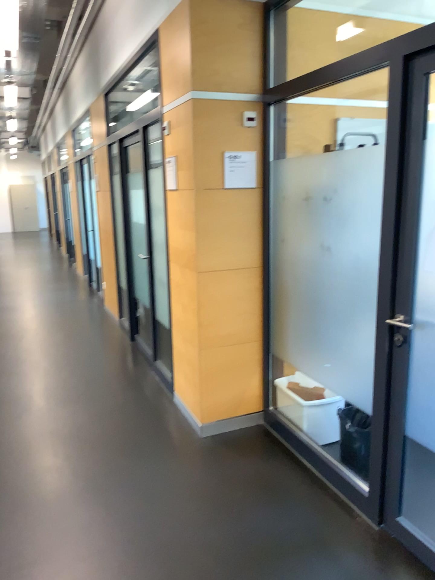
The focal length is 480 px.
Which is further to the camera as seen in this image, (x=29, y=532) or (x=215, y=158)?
(x=215, y=158)

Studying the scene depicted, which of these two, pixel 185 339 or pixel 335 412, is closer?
pixel 335 412

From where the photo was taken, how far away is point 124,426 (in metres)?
3.29

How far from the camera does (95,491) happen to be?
258 centimetres

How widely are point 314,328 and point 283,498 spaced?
0.90m

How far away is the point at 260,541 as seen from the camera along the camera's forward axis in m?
2.20

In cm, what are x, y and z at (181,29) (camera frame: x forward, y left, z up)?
(266, 20, 140)

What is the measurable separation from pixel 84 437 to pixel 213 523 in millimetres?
1189

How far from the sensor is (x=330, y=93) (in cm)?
308

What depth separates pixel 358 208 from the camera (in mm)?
2143

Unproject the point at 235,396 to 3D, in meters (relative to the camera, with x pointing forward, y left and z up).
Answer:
(3.20, -0.13, -0.75)

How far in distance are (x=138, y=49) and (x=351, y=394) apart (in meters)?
2.74

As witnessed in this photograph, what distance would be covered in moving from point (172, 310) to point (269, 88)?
1449 millimetres

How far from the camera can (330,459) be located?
101 inches

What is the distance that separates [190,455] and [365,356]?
51.4 inches

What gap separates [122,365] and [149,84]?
2.44 m

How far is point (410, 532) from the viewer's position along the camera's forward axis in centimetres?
221

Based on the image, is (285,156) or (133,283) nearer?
(285,156)

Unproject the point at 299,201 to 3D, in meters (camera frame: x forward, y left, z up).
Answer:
(2.85, -0.49, 0.48)

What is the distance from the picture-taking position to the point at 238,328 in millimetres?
3113

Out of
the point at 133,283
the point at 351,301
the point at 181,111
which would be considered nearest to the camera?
the point at 351,301

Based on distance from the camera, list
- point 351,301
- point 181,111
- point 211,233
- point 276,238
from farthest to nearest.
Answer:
point 276,238 → point 211,233 → point 181,111 → point 351,301

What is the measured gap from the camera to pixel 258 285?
3129 mm
